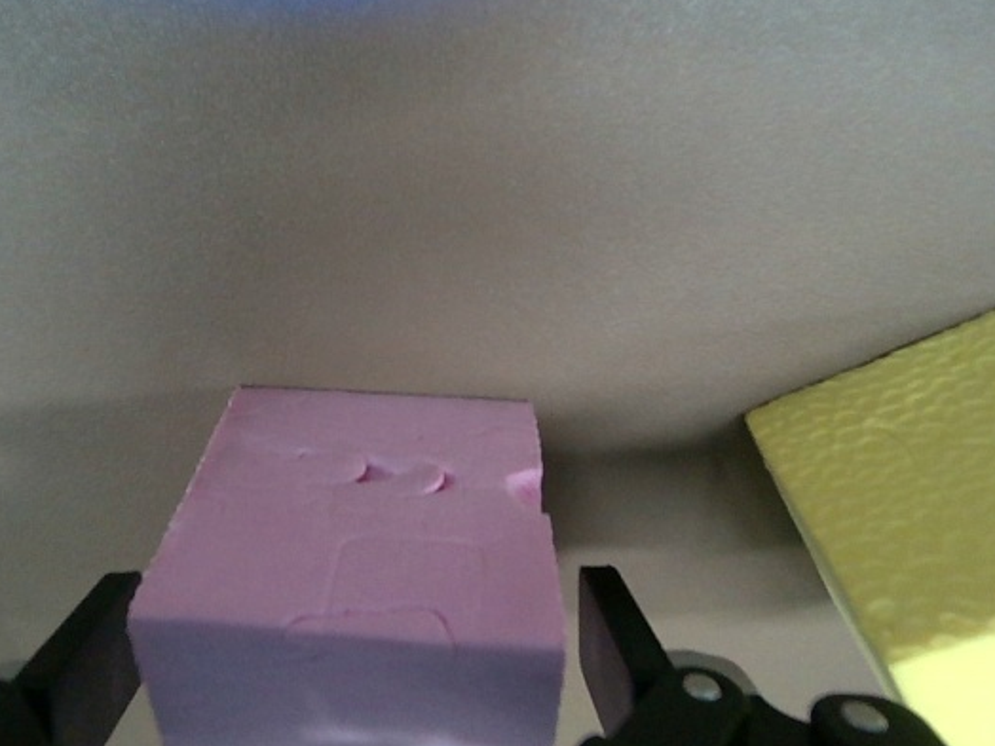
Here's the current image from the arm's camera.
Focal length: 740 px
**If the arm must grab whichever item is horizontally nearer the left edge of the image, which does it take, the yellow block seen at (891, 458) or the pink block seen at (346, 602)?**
the pink block

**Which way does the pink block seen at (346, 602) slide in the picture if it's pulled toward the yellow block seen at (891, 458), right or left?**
right

